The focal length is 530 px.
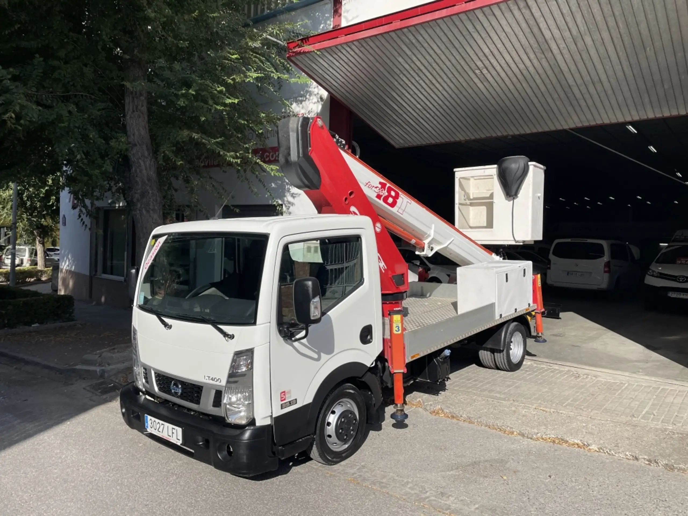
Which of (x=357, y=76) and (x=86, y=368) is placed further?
(x=357, y=76)

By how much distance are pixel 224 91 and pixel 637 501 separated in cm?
737

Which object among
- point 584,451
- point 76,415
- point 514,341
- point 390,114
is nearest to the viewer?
point 584,451

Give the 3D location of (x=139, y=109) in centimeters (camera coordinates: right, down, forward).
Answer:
(-308, -224, 798)

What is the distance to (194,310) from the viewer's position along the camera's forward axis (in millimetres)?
4035

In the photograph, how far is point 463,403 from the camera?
233 inches

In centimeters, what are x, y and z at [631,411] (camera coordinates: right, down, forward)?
(312, 166, 577)

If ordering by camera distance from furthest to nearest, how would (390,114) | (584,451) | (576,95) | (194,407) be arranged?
1. (390,114)
2. (576,95)
3. (584,451)
4. (194,407)

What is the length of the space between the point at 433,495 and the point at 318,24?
933 centimetres

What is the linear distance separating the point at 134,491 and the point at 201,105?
5.55 meters

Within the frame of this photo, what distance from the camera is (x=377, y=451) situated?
4.70 meters

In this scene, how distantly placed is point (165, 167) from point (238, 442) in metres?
6.84

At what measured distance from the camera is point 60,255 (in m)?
16.6

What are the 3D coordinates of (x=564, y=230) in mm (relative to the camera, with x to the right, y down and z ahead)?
(15913, -1986, 38219)

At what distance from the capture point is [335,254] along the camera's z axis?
14.1ft

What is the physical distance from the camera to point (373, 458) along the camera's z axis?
14.9ft

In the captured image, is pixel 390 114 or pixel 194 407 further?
pixel 390 114

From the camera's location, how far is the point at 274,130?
10359mm

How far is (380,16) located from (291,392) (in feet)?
21.9

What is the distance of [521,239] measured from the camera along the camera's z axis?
7.15m

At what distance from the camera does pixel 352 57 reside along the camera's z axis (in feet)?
29.2

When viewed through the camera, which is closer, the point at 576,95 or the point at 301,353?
the point at 301,353

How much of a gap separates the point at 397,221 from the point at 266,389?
9.55 feet
